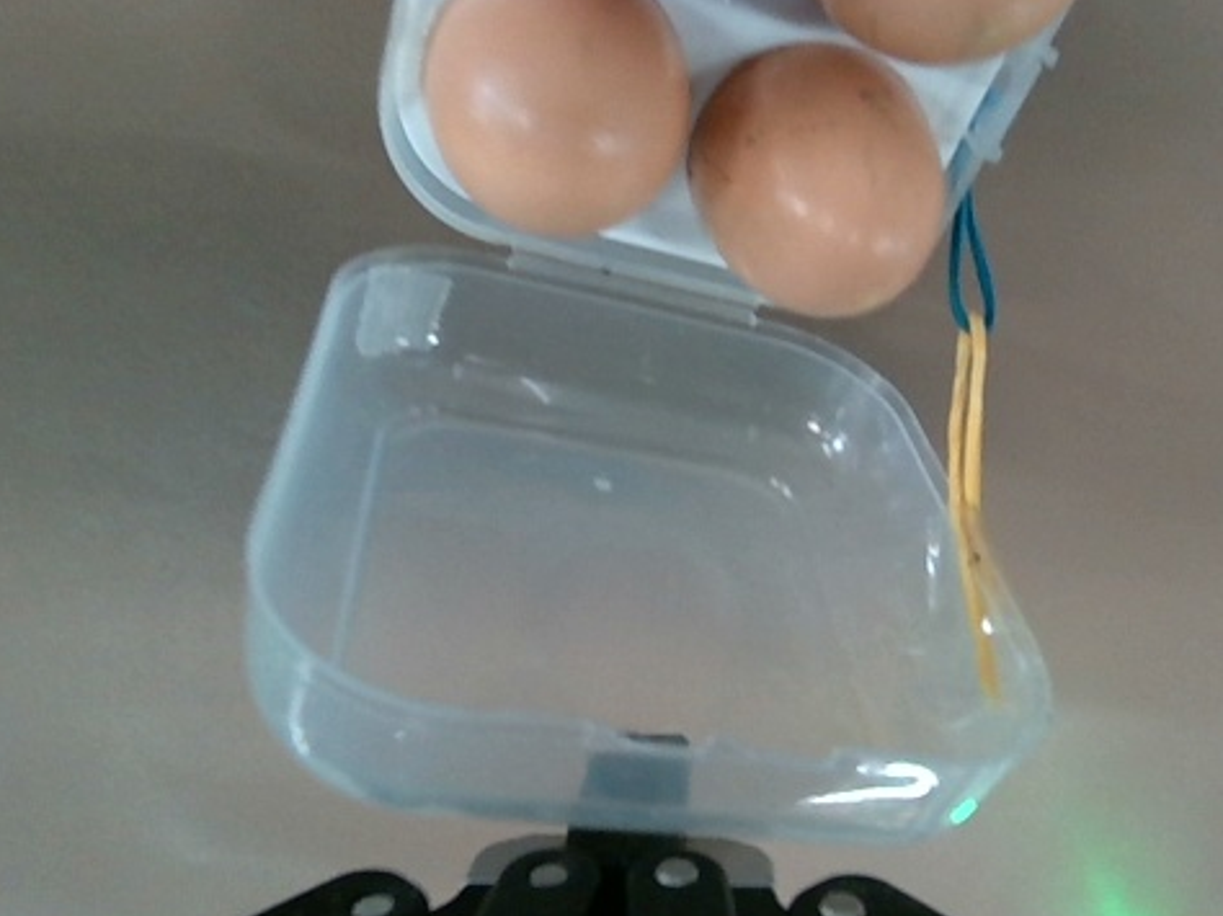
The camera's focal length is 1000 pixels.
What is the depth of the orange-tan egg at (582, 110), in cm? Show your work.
True span ≈ 4.1 cm
Edge pixels: (429, 44), (685, 154)
Span in pixels = √((685 - 429)² + (154 - 44)²) = 279 px
Distance = focal length · true span / span in pixels = 1000 · 4.1 / 279 = 14.7 cm
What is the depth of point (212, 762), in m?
0.324
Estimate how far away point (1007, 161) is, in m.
0.216
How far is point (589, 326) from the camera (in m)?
0.186
